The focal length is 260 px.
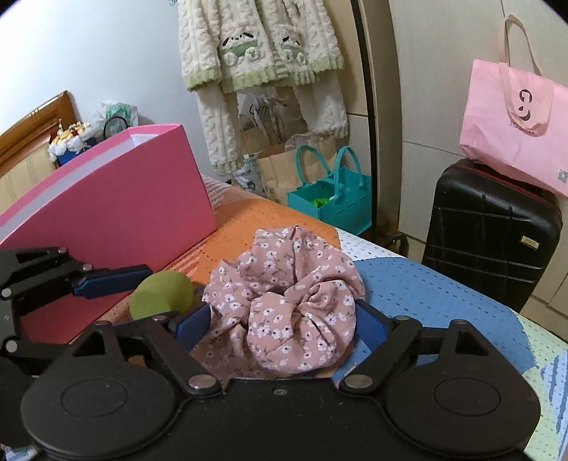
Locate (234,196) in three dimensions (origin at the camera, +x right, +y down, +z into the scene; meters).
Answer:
(-0.052, -0.058, 0.304)

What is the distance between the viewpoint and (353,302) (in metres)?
0.14

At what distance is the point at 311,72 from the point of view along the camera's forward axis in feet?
2.60

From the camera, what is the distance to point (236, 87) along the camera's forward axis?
73.4cm

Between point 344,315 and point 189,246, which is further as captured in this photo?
point 189,246

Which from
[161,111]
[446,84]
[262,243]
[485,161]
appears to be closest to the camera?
[262,243]

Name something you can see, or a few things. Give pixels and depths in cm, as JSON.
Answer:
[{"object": "scrunchie", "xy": [284, 301], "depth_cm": 13.9}, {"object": "green sponge", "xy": [161, 294], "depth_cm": 15.3}]

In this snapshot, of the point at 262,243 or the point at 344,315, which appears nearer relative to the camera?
the point at 344,315

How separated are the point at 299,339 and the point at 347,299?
0.115ft

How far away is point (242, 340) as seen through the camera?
0.14 metres

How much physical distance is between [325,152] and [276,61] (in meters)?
0.42

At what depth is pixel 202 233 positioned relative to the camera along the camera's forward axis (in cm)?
25.0

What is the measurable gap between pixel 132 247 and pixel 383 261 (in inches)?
7.97

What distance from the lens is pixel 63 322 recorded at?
0.17m

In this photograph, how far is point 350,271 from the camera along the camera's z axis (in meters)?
0.15

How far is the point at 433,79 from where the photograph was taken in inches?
21.47

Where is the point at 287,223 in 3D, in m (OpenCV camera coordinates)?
(0.008, -0.022, 0.245)

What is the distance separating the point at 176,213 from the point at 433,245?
0.65 metres
